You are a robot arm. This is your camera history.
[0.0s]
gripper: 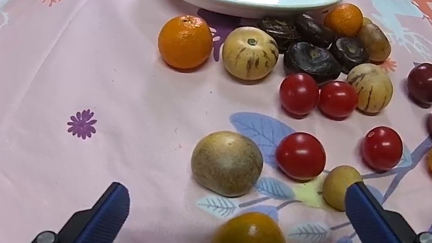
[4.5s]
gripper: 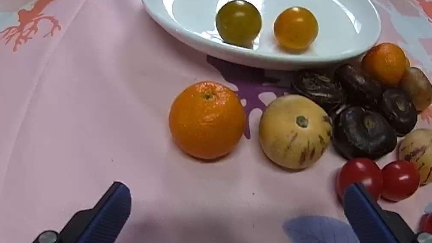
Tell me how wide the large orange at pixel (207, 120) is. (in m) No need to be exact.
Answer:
0.05 m
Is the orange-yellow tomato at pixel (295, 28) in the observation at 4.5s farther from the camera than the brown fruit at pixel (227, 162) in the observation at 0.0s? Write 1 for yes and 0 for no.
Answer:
1
